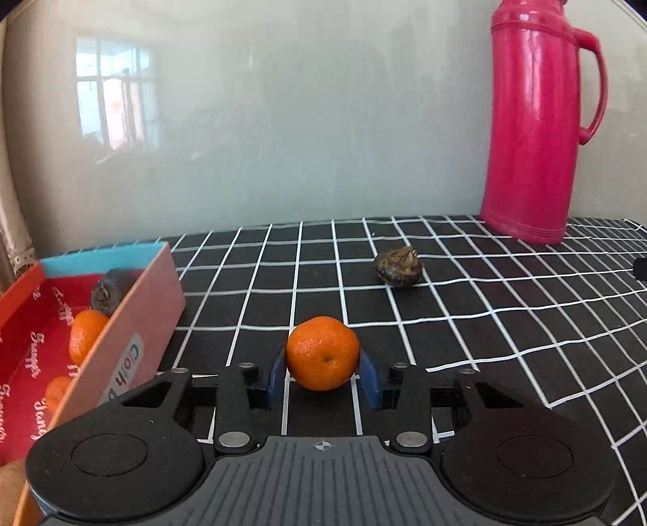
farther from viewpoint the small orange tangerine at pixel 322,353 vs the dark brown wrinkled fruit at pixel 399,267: The dark brown wrinkled fruit
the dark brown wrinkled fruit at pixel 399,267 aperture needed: 1.5 inches
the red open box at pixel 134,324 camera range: 6.0 inches
